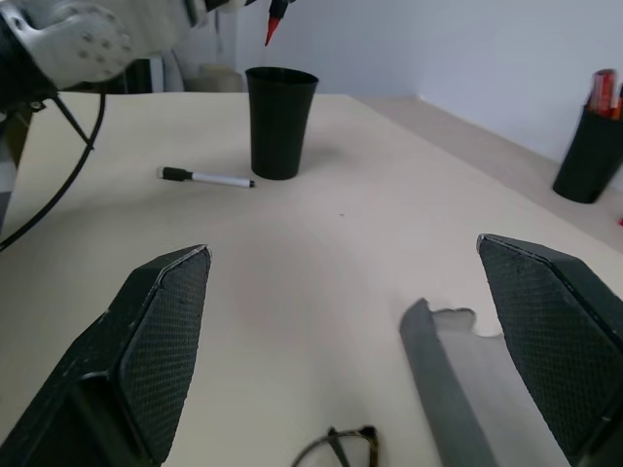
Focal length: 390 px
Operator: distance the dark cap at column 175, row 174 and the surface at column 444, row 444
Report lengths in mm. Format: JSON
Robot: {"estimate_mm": 360}
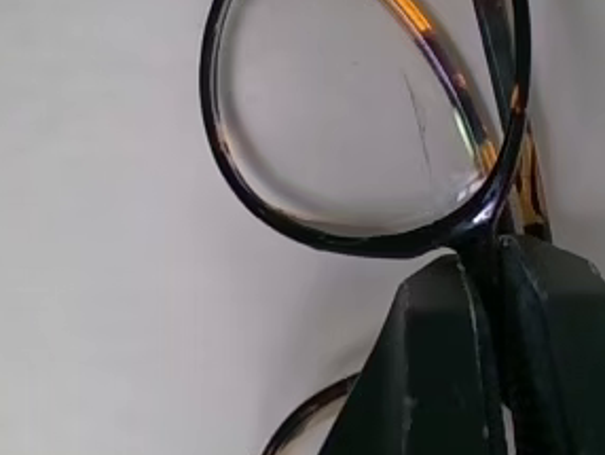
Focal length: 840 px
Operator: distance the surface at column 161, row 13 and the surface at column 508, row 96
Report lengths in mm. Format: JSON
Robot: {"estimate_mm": 54}
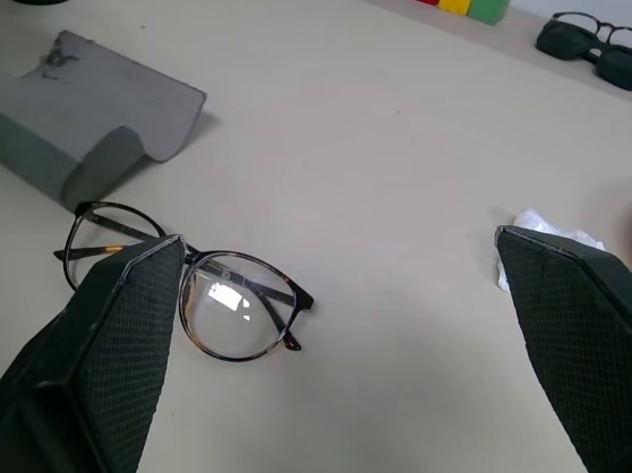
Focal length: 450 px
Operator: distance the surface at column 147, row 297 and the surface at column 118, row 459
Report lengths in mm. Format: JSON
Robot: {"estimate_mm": 26}
